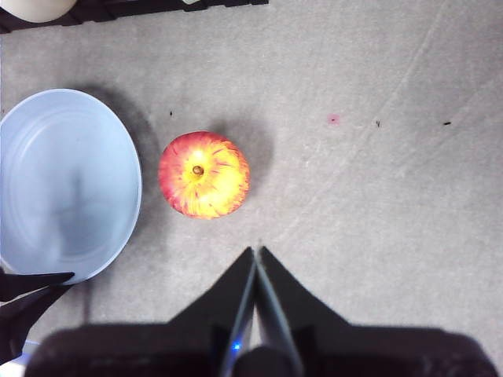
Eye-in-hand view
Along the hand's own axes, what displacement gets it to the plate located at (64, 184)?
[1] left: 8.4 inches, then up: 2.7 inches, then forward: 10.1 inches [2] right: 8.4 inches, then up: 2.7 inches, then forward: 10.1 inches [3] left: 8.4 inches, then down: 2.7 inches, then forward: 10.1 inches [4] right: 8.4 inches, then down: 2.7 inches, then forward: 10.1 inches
3
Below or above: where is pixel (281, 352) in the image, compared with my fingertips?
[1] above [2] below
2
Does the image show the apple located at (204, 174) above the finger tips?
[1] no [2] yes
2
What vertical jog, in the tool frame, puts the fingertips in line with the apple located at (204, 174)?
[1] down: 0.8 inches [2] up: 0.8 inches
1
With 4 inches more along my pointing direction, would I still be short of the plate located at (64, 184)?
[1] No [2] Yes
2
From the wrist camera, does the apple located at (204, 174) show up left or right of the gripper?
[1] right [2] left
2
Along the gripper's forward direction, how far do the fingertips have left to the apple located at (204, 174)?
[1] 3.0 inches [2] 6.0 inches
2
